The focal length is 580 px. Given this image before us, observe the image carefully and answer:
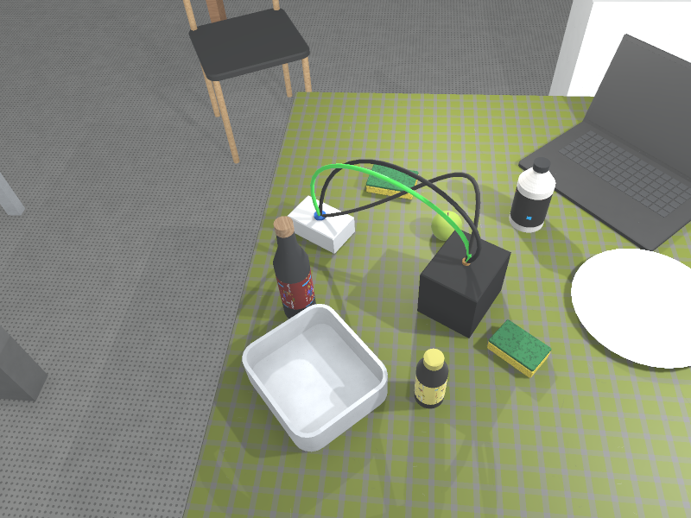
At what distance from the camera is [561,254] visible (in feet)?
3.65

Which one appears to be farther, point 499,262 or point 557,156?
point 557,156

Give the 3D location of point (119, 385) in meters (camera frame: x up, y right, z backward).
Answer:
(-0.429, -0.765, -1.952)

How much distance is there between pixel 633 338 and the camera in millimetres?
982

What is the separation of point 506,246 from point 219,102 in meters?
1.63

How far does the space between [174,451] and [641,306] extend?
1.41m

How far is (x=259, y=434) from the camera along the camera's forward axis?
36.01 inches

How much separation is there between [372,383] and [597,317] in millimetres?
412

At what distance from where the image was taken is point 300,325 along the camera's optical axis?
100.7 cm

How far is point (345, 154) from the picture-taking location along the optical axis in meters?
1.33

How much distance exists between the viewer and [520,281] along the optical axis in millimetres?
1076

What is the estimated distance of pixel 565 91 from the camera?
2.14m

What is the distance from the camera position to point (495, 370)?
963 millimetres

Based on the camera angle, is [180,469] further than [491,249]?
Yes

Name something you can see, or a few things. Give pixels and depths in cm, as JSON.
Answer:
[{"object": "plate", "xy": [637, 306], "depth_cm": 102.4}, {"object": "sponge", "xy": [518, 348], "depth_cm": 95.6}, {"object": "bin", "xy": [315, 375], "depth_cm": 97.1}]

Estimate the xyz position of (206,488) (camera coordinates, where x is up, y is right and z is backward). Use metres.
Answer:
(-0.345, -0.208, -0.866)

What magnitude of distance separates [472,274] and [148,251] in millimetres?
1704

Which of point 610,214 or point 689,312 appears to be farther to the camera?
point 610,214
